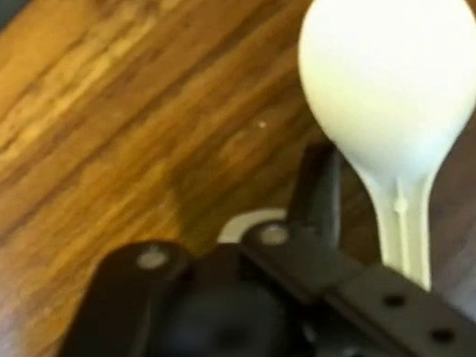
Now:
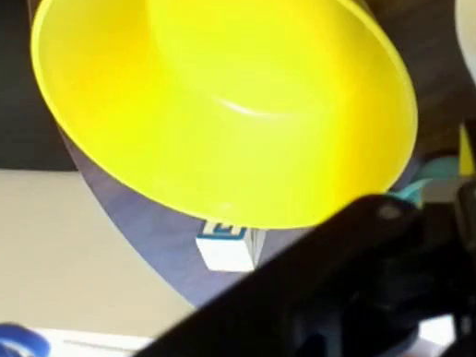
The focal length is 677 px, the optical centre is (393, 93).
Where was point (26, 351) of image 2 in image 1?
out of view
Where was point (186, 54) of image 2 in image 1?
out of view
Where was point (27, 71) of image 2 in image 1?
out of view
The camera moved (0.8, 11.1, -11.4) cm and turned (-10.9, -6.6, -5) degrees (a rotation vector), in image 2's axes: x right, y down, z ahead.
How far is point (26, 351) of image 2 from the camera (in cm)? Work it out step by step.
Match in image 1: out of view, so can't triangulate
Depth by eye: about 104.8 cm
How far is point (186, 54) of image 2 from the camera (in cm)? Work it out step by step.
Match in image 1: out of view, so can't triangulate
Depth by eye: about 36.2 cm
